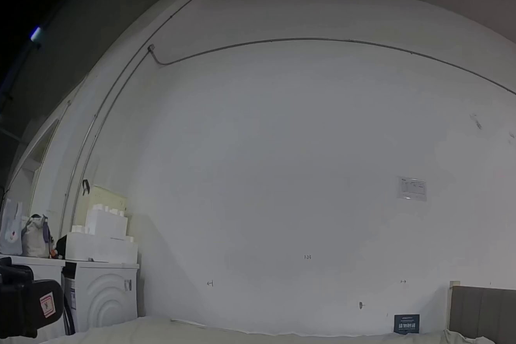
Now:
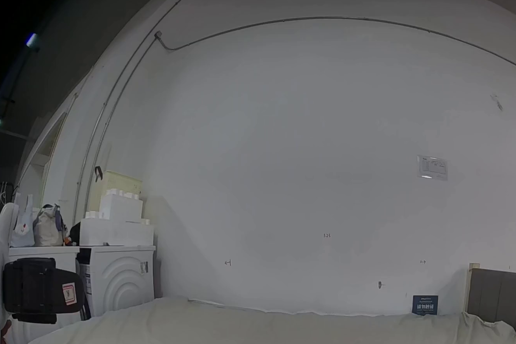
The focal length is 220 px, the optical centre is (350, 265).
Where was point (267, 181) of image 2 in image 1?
[249, 203]
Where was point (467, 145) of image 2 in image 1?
[446, 165]
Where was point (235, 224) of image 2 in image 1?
[217, 244]
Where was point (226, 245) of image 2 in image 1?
[208, 265]
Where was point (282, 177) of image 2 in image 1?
[264, 199]
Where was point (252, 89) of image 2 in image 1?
[237, 110]
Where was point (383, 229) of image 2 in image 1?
[363, 250]
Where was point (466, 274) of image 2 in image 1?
[447, 292]
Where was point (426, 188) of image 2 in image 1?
[405, 209]
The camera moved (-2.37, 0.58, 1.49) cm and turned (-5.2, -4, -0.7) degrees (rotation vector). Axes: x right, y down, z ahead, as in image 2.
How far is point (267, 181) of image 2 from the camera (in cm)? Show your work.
In image 1: (249, 203)
Lens distortion: too large to triangulate
Depth: about 128.4 cm
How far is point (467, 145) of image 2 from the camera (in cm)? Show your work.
In image 1: (446, 165)
Lens distortion: too large to triangulate
Depth: about 134.1 cm
